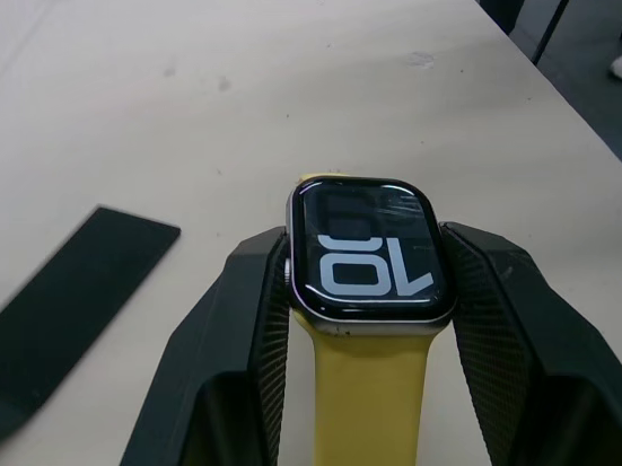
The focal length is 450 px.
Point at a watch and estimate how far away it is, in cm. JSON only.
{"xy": [370, 282], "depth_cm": 8.6}
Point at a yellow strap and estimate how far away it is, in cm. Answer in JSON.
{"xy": [370, 376], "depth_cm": 8.6}
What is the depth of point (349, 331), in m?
0.081
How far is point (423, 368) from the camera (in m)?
0.086
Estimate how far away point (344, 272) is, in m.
0.087
